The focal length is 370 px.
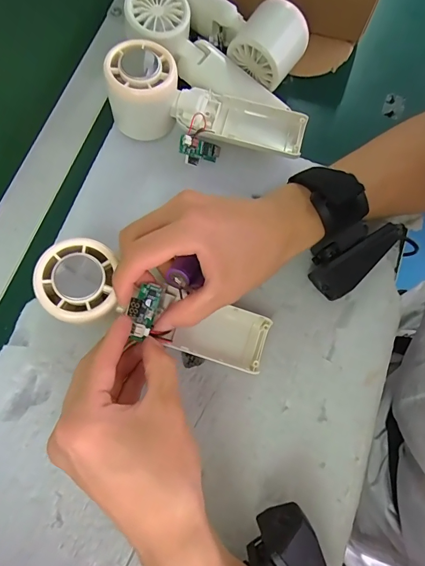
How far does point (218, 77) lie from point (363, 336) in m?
0.252

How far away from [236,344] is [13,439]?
0.173 meters

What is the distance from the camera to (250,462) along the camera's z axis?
0.270 meters

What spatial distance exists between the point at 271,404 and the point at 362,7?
35.1 centimetres

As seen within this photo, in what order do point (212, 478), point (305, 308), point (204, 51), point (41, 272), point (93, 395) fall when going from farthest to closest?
point (204, 51)
point (305, 308)
point (212, 478)
point (41, 272)
point (93, 395)

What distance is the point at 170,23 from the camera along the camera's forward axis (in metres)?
0.311

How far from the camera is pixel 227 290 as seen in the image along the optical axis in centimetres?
24.4

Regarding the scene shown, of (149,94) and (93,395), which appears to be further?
(149,94)

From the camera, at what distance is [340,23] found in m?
0.351

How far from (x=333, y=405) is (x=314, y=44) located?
34.4cm

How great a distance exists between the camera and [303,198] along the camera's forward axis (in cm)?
26.0

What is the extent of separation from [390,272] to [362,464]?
0.150 meters

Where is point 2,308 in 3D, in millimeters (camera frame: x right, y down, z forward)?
(-169, 21, 301)

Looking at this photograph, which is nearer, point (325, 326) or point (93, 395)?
point (93, 395)

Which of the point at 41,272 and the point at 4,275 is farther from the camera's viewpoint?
the point at 4,275

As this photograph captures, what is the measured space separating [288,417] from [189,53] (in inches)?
12.33

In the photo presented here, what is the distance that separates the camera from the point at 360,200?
252 millimetres

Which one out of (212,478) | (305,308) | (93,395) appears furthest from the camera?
(305,308)

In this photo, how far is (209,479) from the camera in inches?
10.56

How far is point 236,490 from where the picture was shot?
265 millimetres

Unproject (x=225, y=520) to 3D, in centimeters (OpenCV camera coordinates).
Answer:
(0.9, 16.5, 25.9)

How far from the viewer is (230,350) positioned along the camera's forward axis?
0.283 metres

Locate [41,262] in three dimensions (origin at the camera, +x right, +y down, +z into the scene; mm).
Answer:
(-111, -13, 242)
